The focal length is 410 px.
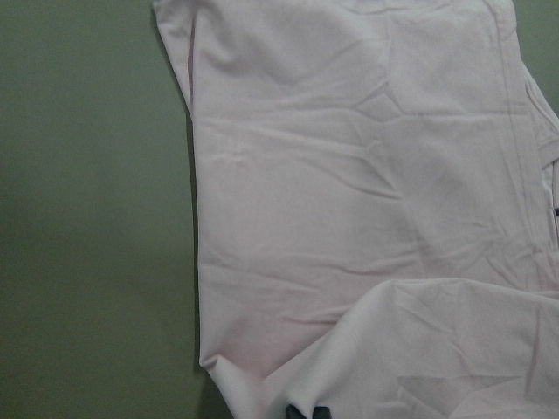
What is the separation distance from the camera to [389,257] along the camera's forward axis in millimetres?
342

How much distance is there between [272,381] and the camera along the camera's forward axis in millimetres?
305

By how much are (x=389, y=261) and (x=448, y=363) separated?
0.309ft

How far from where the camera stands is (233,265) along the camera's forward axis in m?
0.31

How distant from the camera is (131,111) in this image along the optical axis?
0.31 metres

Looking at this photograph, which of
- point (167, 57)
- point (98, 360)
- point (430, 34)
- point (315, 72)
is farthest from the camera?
point (430, 34)

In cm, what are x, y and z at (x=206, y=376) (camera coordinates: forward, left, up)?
(30.3, 5.5, -12.3)

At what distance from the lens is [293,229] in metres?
0.33

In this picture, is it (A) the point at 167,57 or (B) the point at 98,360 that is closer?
(B) the point at 98,360

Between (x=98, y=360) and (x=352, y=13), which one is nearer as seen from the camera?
(x=98, y=360)

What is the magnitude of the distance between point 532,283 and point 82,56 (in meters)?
0.42

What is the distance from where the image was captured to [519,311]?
35.7 centimetres

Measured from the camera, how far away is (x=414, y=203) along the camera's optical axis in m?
0.35

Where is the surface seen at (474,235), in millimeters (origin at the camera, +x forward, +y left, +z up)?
(360, -173, -21)

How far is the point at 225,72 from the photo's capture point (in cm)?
32.4

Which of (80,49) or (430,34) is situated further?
(430,34)

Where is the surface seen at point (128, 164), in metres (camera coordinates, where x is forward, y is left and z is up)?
(0.306, 0.114, 0.036)

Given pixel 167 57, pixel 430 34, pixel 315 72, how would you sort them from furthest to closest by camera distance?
pixel 430 34
pixel 315 72
pixel 167 57

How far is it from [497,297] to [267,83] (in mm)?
270

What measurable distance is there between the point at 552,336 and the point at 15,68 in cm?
49.0

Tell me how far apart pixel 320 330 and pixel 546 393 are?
21.2cm

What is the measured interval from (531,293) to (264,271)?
0.798ft

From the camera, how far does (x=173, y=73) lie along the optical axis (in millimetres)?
318
